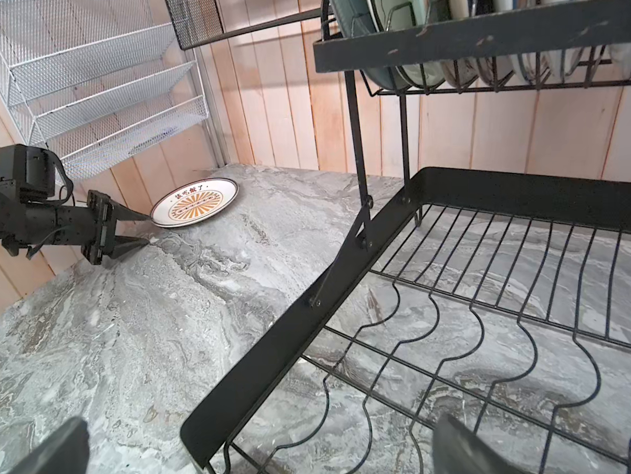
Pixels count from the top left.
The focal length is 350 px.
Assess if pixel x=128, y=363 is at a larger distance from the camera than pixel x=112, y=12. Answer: No.
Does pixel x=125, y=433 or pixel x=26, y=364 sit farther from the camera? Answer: Pixel x=26, y=364.
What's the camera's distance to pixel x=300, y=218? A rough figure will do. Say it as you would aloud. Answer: Fifty-seven centimetres.
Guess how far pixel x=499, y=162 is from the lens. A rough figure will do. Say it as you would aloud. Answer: Fifty-six centimetres.
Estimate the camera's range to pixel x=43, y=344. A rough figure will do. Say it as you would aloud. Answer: Forty-one centimetres.
